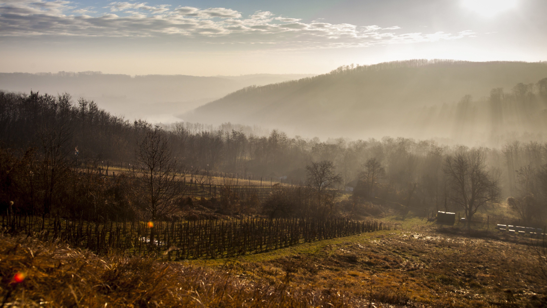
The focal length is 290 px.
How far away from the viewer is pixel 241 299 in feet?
17.5

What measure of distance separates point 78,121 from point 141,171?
2366 inches

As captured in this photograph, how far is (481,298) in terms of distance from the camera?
13516 mm

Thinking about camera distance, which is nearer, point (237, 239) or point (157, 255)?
point (157, 255)

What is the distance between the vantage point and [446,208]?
54281mm

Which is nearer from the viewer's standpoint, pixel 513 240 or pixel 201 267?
pixel 201 267

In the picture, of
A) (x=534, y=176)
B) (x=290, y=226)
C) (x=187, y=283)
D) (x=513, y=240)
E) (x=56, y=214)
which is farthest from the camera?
(x=534, y=176)

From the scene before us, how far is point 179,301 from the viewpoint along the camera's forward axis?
15.5 ft

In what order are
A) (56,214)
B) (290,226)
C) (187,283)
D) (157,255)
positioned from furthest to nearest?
(290,226)
(56,214)
(157,255)
(187,283)

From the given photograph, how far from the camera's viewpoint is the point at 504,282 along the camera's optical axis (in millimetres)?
15570

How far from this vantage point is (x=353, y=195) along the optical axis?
58.9 meters

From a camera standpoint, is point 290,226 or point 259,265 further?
point 290,226

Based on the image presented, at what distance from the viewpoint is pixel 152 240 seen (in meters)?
15.0

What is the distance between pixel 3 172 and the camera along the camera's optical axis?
1833cm

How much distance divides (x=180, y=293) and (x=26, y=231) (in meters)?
8.62

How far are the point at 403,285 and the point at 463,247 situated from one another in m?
17.1

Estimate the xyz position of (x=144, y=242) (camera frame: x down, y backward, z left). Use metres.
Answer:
(5.21, -16.75, 7.59)

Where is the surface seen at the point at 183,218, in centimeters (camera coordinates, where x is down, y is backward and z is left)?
(617, -2709, 855)

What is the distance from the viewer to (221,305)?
5051 millimetres

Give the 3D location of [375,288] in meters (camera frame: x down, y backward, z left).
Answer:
(6.46, -13.67, -4.87)

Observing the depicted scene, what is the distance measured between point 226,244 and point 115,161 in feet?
166

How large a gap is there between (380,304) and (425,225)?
4106cm

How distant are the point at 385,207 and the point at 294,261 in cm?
4634
